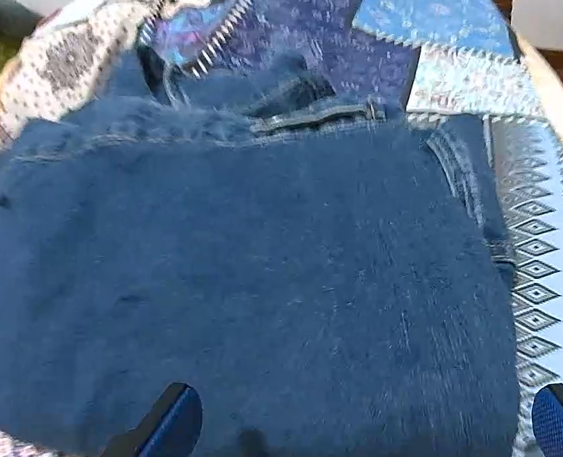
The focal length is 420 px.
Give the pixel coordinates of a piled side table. Not in view
Locate the folded jeans and estimate the distance from the camera (mm). (x=242, y=289), 183 millimeters
Check whether the camera can see a patchwork bedspread. Return a boolean. True
Guess how far the spot at (x=216, y=216) is from the lens. A rough figure will do. Around 219 millimeters
distance from camera to the spot at (x=382, y=152)? A rough figure will do. Around 218 millimeters
